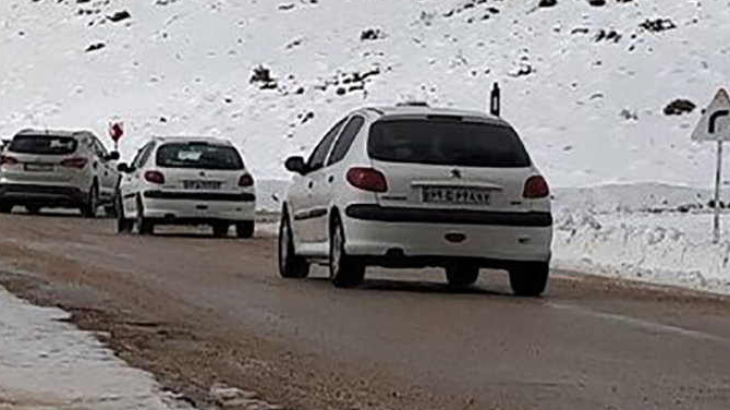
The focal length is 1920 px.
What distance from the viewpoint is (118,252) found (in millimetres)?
22781

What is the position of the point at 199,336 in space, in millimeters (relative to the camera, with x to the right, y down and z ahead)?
(-1112, 885, 12948)

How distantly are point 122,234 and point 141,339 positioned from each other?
15809 millimetres

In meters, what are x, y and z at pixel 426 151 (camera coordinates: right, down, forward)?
(0.56, -0.49, 17.58)

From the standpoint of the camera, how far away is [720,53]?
5529cm

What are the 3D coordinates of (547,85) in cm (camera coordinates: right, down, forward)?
(524, -343, 5553)

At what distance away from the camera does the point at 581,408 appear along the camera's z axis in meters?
10.0

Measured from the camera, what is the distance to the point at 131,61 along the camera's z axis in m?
67.3

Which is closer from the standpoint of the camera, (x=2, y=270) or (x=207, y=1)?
(x=2, y=270)

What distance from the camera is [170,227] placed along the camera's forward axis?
107ft

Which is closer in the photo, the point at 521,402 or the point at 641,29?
the point at 521,402

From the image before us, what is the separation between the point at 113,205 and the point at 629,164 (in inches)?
659

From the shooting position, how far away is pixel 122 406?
9268 mm

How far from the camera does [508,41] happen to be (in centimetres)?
6047

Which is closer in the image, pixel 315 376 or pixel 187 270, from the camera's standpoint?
pixel 315 376

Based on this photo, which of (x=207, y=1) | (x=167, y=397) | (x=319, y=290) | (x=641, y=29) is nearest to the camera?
(x=167, y=397)

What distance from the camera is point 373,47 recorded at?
6306 cm

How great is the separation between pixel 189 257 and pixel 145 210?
631cm

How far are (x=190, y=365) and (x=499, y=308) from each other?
17.9ft

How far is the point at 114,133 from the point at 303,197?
107ft

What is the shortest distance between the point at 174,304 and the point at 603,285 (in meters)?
6.43

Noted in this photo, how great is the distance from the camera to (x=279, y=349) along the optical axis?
12.3 meters

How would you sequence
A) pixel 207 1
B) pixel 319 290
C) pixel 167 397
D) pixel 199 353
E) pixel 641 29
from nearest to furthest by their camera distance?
pixel 167 397, pixel 199 353, pixel 319 290, pixel 641 29, pixel 207 1
